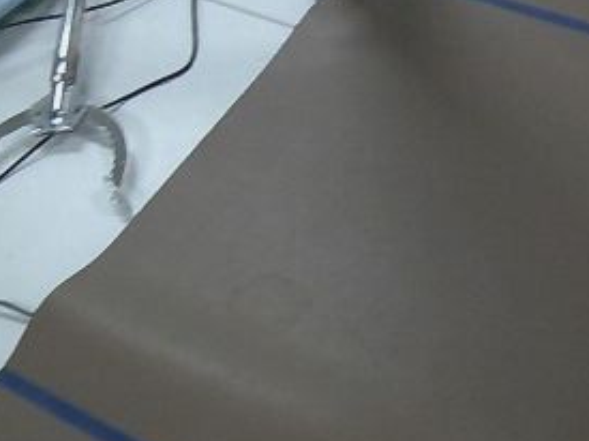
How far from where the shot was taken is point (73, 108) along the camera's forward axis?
898 millimetres

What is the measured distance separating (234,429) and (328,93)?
25.9cm

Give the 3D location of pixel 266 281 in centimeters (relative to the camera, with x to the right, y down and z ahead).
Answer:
(-1.7, 3.7, 61.4)

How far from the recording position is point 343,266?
0.609 meters

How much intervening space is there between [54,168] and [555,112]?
0.430 m

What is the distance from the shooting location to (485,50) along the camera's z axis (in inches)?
27.42

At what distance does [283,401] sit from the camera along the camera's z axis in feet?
1.835

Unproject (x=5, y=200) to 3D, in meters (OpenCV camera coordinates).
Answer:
(-0.233, -0.014, 0.860)

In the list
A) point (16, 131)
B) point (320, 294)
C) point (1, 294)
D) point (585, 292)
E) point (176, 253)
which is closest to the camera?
point (585, 292)

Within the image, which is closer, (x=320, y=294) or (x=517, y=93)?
(x=320, y=294)

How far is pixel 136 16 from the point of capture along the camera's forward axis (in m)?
0.971

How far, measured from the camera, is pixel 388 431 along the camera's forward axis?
1.746ft

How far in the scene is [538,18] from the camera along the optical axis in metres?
0.705

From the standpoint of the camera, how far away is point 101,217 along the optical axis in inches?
32.47

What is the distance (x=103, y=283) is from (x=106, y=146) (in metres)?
0.255

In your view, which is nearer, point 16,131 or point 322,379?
point 322,379

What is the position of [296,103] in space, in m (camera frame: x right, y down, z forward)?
(0.003, -0.079, 0.703)

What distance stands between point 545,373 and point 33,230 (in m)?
0.463

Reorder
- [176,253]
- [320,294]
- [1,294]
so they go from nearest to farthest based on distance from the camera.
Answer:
1. [320,294]
2. [176,253]
3. [1,294]

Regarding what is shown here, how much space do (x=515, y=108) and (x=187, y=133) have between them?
311 millimetres

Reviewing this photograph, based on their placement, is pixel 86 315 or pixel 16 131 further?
pixel 16 131

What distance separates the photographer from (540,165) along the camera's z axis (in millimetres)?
623

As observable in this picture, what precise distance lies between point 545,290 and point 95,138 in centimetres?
45.5
